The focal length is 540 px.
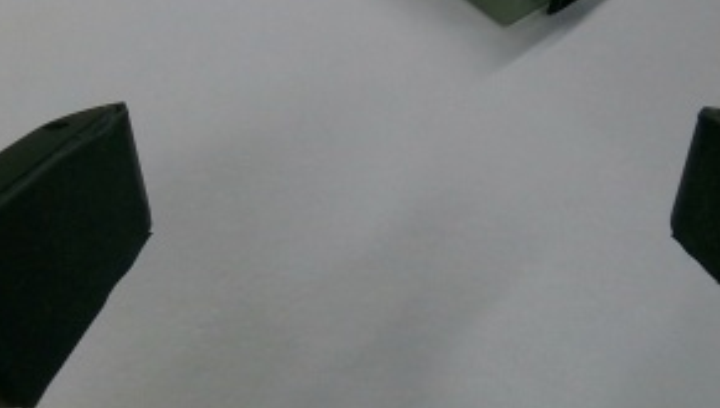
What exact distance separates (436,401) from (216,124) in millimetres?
133

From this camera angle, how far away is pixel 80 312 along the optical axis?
75 millimetres

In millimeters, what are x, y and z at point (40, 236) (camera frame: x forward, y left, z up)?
(67, 39, -4)

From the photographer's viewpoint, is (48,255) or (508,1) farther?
(508,1)

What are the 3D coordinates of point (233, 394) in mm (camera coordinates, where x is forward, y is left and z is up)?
(164, 37, -56)

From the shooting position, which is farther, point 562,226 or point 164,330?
point 562,226

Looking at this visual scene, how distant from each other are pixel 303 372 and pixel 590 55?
19.0 centimetres

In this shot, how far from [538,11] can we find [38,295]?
254mm

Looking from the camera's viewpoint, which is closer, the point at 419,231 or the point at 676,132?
the point at 419,231

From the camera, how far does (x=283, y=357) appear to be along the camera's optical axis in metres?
0.17

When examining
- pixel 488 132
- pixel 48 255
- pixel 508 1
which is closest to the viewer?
pixel 48 255

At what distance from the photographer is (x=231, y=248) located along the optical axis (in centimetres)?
18.8

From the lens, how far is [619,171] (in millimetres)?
210

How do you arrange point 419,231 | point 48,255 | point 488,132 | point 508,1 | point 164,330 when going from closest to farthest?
point 48,255 < point 164,330 < point 419,231 < point 488,132 < point 508,1

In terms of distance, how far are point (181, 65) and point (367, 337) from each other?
144mm

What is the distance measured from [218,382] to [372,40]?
0.522ft

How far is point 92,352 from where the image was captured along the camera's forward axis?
0.17 m

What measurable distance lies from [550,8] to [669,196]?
0.11 meters

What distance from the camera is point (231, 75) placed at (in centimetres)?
23.0

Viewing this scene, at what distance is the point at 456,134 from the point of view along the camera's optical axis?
21.7cm

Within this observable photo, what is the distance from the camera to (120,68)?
9.09 inches

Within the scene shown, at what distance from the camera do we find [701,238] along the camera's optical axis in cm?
8.4

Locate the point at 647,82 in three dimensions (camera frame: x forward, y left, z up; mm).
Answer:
(236, -131, 55)
